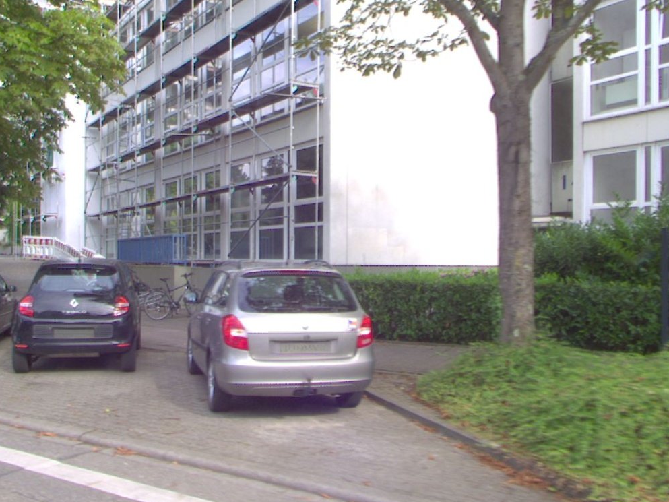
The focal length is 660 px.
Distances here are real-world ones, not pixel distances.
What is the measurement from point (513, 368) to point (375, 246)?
9.65 m

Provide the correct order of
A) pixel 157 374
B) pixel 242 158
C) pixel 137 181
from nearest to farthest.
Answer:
1. pixel 157 374
2. pixel 242 158
3. pixel 137 181

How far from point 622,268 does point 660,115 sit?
7109mm

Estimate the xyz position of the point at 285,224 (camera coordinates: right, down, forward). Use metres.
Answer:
(-1.30, -0.67, 17.21)

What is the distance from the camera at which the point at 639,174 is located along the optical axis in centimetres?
1707

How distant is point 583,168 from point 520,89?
12.1 m

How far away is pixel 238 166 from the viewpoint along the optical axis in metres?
20.1

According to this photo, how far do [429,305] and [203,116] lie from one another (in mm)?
12623

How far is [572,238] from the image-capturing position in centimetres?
1205

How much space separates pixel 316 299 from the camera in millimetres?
8126

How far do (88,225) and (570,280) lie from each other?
24.4 m

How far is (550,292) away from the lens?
435 inches

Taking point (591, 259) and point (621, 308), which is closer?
point (621, 308)

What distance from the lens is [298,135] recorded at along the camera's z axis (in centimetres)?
1664

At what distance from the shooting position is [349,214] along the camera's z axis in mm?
15784

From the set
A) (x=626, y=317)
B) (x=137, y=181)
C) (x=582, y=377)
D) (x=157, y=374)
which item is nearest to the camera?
(x=582, y=377)

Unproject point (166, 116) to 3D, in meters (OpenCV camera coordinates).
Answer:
(-6.27, -4.81, 24.26)

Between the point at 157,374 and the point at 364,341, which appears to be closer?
the point at 364,341

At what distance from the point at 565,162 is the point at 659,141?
5.82 m

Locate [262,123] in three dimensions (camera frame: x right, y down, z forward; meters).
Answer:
(-2.04, -3.39, 18.28)

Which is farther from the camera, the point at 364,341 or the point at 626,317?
the point at 626,317

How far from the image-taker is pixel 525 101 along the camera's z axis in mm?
7075

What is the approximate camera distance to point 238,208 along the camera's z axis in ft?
63.7
